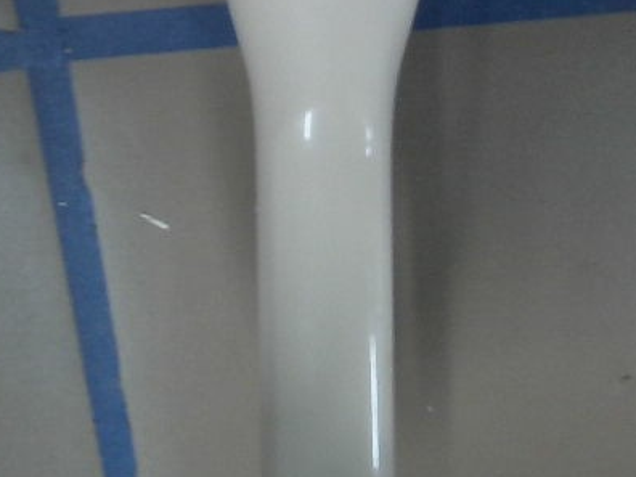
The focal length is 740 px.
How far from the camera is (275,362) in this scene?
127 millimetres

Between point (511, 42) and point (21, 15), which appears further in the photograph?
point (511, 42)

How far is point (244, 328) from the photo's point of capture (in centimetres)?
19.8

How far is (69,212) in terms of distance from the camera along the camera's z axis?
0.18 metres

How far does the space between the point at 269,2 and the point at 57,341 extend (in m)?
0.11

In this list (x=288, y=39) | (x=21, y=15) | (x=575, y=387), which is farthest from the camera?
(x=575, y=387)

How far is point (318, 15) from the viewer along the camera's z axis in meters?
0.12

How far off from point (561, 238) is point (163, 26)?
0.12 m

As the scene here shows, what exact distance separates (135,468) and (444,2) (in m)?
0.15

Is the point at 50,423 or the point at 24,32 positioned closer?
the point at 24,32

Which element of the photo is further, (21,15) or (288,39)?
(21,15)

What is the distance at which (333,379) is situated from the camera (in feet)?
0.41

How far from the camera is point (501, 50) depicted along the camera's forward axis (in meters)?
0.19

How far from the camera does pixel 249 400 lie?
0.20m

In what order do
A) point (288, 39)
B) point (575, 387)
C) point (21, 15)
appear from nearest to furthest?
point (288, 39)
point (21, 15)
point (575, 387)

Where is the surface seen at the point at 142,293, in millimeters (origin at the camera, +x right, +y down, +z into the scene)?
(-46, 14, 190)

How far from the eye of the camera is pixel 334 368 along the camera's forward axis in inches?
4.87

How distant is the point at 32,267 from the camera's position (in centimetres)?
18.3

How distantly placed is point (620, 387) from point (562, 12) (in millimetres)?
110

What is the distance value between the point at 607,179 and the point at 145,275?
0.408 feet

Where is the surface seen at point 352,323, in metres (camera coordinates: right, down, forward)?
(0.006, 0.014, 0.124)

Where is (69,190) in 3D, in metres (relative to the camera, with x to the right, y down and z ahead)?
(-0.061, -0.012, 0.179)
